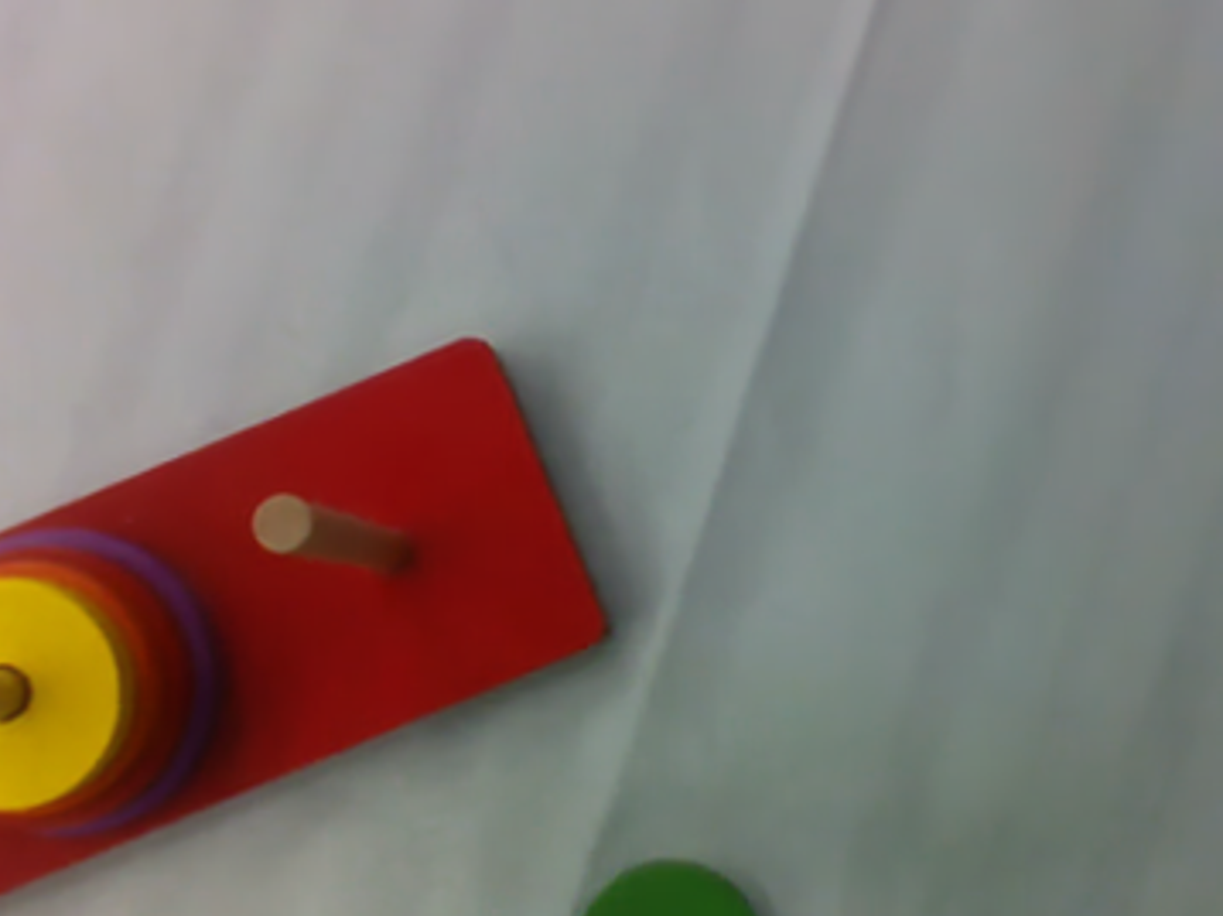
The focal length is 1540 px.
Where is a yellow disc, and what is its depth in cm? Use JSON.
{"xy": [15, 763], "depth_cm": 23.9}
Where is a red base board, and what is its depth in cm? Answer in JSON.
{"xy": [356, 651], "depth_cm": 26.9}
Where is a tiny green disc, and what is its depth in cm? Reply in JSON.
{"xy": [667, 907], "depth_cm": 27.2}
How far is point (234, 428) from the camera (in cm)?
28.2
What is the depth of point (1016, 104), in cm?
27.8
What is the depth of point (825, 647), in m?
0.276
